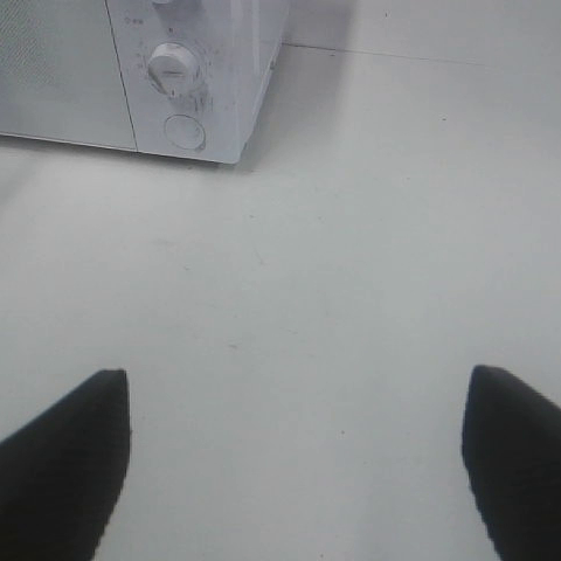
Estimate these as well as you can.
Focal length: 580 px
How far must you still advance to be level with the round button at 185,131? The remaining forward travel before the fingers are even with the round button at 185,131 is 40.7 cm.
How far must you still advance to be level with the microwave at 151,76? The remaining forward travel before the fingers are even with the microwave is 36.7 cm.
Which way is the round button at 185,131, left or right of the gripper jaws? Relative to the end effector, the round button at 185,131 falls on the left.
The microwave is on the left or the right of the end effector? To reach the microwave, the hand has to go left.
